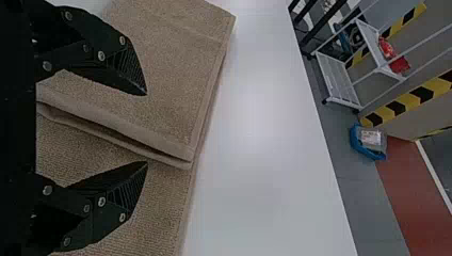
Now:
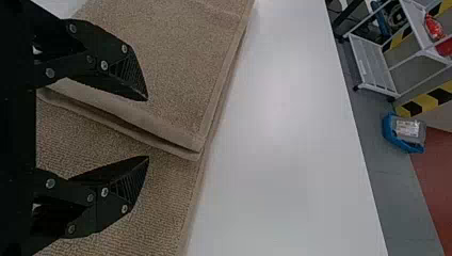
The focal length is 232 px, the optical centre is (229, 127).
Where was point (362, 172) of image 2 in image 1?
[331, 175]
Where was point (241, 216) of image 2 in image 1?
[229, 217]
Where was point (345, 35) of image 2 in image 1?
[313, 53]
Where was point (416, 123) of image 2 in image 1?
[378, 132]
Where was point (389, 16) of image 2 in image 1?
[350, 37]
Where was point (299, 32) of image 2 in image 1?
[272, 54]
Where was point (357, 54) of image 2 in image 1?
[324, 70]
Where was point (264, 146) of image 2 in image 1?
[246, 155]
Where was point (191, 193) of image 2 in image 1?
[184, 199]
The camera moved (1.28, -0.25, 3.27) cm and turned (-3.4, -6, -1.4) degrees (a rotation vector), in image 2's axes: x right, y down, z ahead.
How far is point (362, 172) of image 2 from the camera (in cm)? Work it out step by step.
Match in image 1: (331, 175)
Lens distortion: small
With the camera's turn undone = (331, 175) rotated by (3.4, 6, 1.4) degrees = (359, 166)
Disparity in y = 166 - 172 = -6 px, too small to triangulate
Estimated depth: about 32.0 cm
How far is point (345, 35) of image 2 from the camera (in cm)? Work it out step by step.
Match in image 1: (313, 53)
Lens distortion: small
With the camera's turn undone = (313, 53) rotated by (3.4, 6, 1.4) degrees = (346, 36)
Disparity in x = 346 - 345 = 1 px, too small to triangulate
Estimated depth: about 198.5 cm
